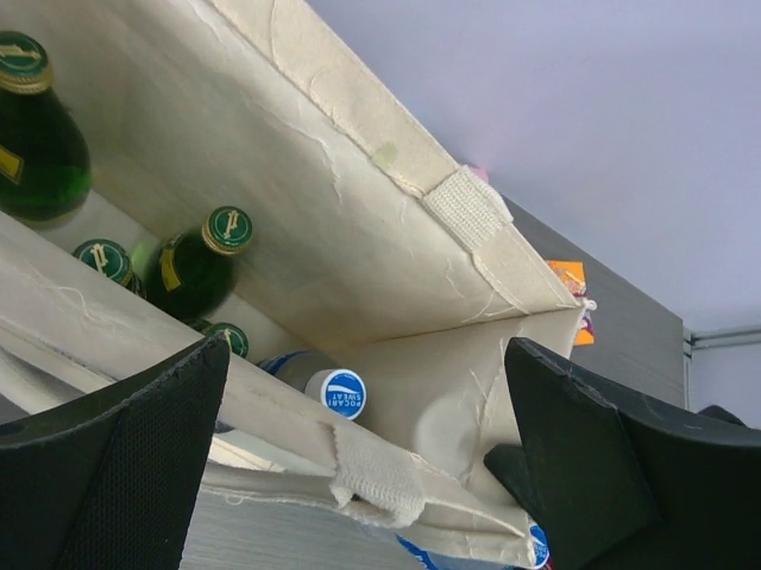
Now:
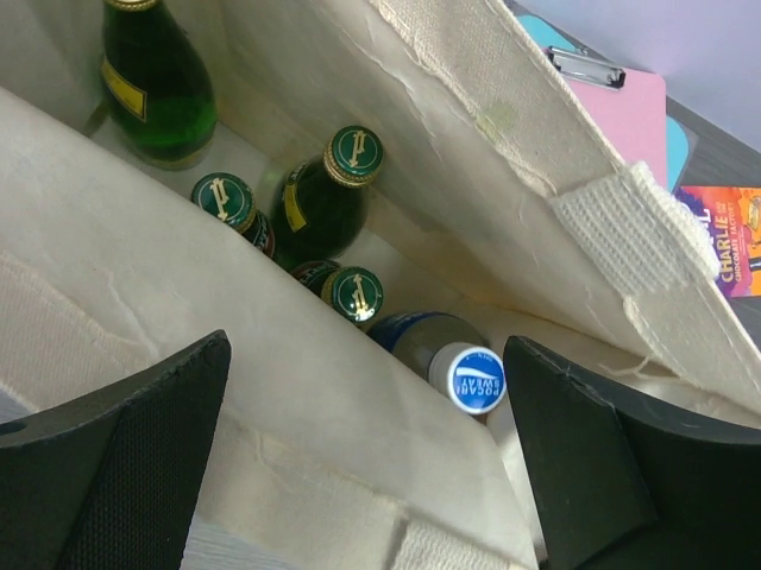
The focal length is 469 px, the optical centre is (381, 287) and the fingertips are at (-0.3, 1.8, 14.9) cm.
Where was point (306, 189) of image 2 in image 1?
[182, 254]
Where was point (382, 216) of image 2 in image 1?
[249, 284]
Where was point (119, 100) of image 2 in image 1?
out of view
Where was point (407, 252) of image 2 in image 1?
[274, 313]
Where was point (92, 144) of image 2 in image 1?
out of view
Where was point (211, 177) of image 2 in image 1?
[91, 242]
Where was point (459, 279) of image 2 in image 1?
[318, 332]
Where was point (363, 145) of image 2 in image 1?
[236, 222]
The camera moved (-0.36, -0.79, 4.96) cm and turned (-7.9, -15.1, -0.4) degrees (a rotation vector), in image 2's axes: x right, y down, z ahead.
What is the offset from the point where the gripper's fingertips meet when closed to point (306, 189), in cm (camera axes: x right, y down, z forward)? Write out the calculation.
Match in image 1: (182, 254)
Lens distortion: small
Without the rotation = (182, 254) rotated by (7.9, 15.1, 0.4) degrees = (314, 191)
Parallax in x = 314 - 306 = 8 px, too small to triangulate
Depth ≈ 27.2 cm
Right of the camera = (x - centre x) × depth / focal length = (306 - 381) × 27.2 / 469 = -4.3 cm
Down from the camera = (y - centre y) × depth / focal length = (189 - 287) × 27.2 / 469 = -5.7 cm
From the fingertips = (right, down, depth) - fingertips = (-4.3, -5.7, 27.2) - (-0.3, 1.8, 14.9) = (-4.0, -7.5, 12.3) cm
Would the fingertips close on that exact spot? no
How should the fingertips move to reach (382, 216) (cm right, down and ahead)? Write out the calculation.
Match in image 1: (249, 284)
Lens distortion: small
Without the rotation = (249, 284) rotated by (7.9, 15.1, 0.4) degrees = (376, 219)
Parallax in x = 376 - 382 = -6 px, too small to triangulate
Depth ≈ 36.6 cm
Right of the camera = (x - centre x) × depth / focal length = (382 - 381) × 36.6 / 469 = 0.1 cm
Down from the camera = (y - centre y) × depth / focal length = (216 - 287) × 36.6 / 469 = -5.5 cm
From the fingertips = (right, down, depth) - fingertips = (0.1, -5.5, 36.6) - (-0.3, 1.8, 14.9) = (0.4, -7.3, 21.7) cm
Would the fingertips close on that exact spot? no
